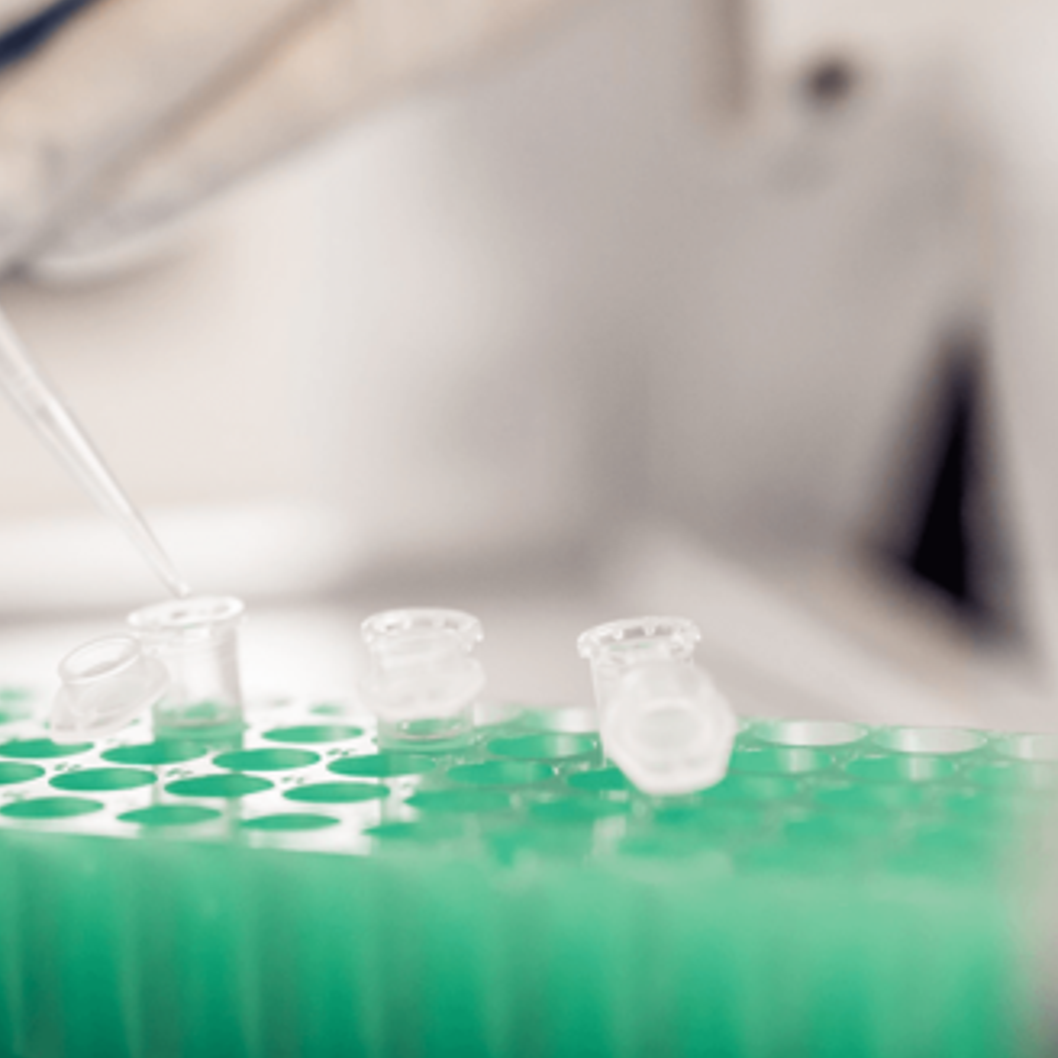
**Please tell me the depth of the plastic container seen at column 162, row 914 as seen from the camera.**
around 30.3 cm

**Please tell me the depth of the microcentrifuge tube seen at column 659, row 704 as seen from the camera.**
around 31.5 cm

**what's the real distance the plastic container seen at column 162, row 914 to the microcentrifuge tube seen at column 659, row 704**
around 5.8 cm

